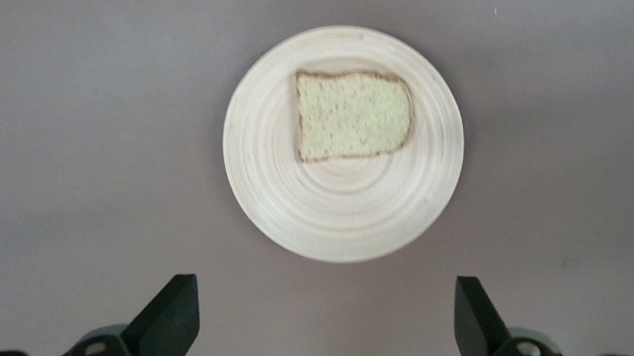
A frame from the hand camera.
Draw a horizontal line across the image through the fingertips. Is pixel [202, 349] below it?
yes
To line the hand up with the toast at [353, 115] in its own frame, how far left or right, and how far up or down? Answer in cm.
0.9 cm right, 5.6 cm up
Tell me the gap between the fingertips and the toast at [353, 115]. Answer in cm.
40.7 cm
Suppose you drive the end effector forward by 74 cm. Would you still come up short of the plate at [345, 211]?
no
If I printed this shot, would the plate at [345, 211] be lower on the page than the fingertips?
no
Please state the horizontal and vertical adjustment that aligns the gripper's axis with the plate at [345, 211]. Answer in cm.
0.2 cm left, 7.8 cm down
